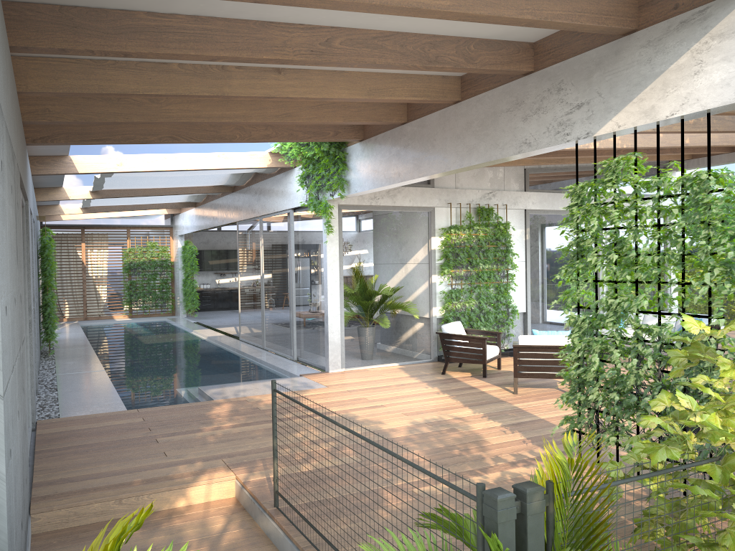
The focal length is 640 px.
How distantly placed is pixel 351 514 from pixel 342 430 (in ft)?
7.23

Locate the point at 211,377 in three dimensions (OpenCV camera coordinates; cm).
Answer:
(-253, 165, 1033)

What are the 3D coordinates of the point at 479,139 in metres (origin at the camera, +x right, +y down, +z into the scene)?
(1.12, -1.37, 6.40)

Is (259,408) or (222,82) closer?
(222,82)

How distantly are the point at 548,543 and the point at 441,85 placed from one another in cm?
515

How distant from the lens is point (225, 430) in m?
6.65

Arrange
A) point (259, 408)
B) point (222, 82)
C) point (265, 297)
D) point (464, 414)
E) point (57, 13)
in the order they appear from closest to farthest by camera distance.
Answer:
point (57, 13) → point (222, 82) → point (464, 414) → point (259, 408) → point (265, 297)

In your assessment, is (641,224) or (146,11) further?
(641,224)

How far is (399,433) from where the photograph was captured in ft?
21.1

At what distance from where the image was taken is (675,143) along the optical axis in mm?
10277

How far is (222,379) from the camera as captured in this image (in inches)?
396

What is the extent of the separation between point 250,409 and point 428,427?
226cm

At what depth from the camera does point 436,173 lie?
281 inches

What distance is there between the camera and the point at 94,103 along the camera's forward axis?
614 cm

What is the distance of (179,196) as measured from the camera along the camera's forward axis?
56.0 ft

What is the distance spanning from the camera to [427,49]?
17.0 feet

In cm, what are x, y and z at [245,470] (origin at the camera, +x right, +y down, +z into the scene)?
(-103, 165, 537)

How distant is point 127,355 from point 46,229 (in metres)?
2.98

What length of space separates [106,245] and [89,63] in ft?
56.7

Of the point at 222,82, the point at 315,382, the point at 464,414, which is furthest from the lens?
the point at 315,382

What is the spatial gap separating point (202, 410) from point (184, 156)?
4.53 m

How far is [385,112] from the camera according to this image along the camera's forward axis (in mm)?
7570

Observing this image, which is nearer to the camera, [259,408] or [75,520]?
[75,520]
